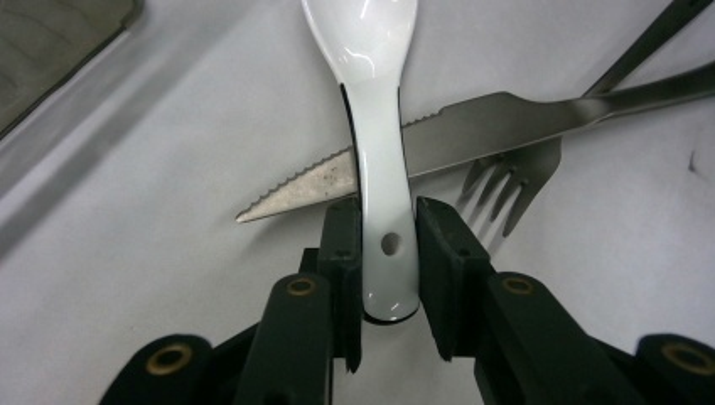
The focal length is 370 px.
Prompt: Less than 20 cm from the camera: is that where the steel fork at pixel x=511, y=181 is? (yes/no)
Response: Yes

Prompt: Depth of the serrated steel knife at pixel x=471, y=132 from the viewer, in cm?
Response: About 11.5 cm

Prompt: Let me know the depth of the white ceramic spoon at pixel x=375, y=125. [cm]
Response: About 9.4 cm

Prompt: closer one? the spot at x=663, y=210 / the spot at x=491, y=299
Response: The spot at x=491, y=299

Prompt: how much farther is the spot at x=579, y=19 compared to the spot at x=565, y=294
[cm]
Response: About 3.1 cm

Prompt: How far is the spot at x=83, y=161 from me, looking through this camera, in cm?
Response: About 10.9 cm

